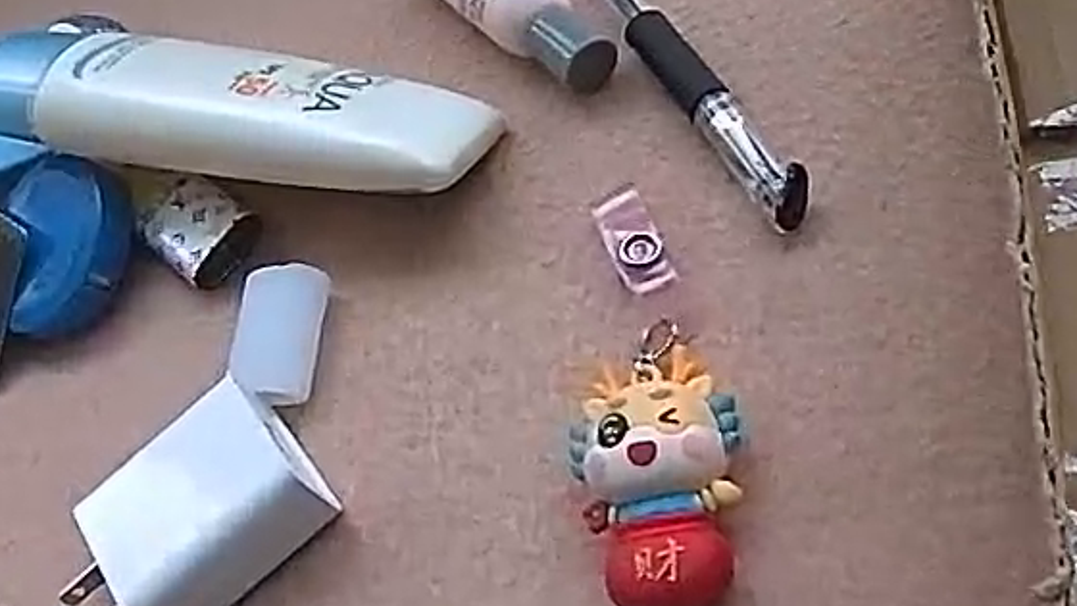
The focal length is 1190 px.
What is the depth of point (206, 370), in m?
0.282
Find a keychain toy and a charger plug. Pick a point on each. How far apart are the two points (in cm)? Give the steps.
Keychain toy: pixel (651, 443), depth ~ 20.4 cm
Charger plug: pixel (222, 495), depth ~ 23.5 cm
Gap across the image ~ 8.0 cm
Depth gap = 23.5 - 20.4 = 3.1 cm
Straight-line distance = sqrt(gap across the image**2 + depth gap**2) = sqrt(8.0**2 + 3.1**2) = 8.6 cm
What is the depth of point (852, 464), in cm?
20.6
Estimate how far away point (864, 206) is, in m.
0.225
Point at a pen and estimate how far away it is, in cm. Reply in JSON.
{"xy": [777, 183], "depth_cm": 22.6}
